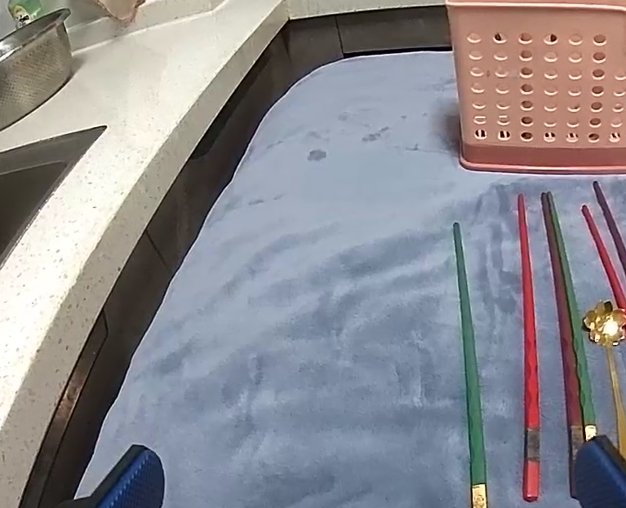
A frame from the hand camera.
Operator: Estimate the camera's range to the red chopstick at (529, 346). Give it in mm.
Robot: ~272 mm
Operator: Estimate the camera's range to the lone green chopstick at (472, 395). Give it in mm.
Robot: ~259 mm
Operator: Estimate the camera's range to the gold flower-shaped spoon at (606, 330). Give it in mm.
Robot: ~257 mm
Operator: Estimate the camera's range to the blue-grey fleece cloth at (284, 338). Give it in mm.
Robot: ~323 mm
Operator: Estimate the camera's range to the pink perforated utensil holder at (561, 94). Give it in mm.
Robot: ~336 mm
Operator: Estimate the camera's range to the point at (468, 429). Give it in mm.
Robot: ~249 mm
